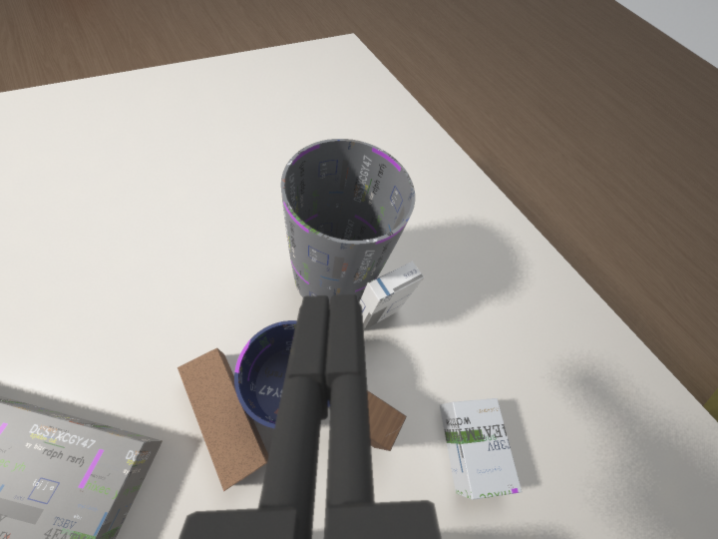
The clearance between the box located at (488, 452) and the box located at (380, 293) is 11 cm.
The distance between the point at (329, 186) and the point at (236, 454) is 26 cm.
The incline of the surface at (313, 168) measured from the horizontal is 89 degrees.
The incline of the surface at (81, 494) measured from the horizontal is 0 degrees.
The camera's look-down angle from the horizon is 61 degrees.
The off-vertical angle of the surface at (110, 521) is 1 degree.
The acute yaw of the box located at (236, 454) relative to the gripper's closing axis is 61 degrees.
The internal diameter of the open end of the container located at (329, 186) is 10 cm.
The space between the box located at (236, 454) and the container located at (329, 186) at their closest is 10 cm.
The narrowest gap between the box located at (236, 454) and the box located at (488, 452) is 18 cm.
